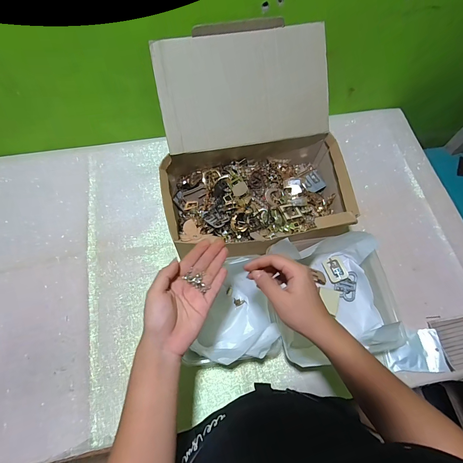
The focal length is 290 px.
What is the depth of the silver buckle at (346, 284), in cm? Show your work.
Opposite edges: (348, 272), (348, 302)
True size ≈ 5.7 cm
Apparent size = 302 − 272 = 30 px
Depth = focal length × true size ÷ apparent size = 290 × 5.7 ÷ 30 = 55.1 cm
